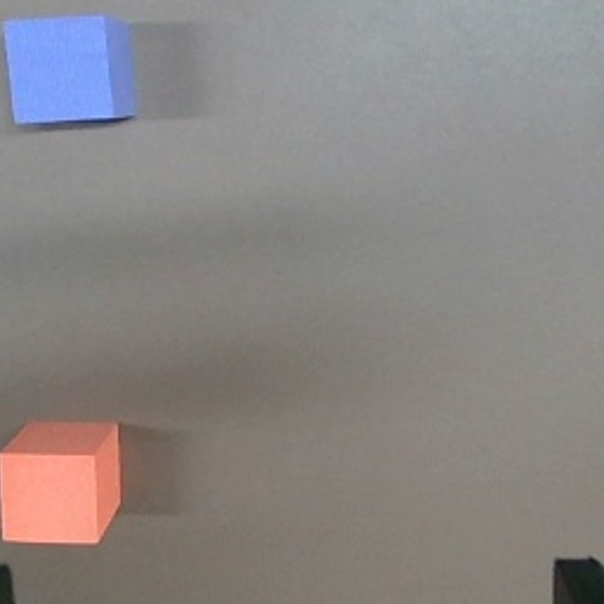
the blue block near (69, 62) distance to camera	21 inches
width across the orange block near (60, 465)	3 inches
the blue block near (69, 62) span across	3 inches
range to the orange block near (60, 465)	22 inches
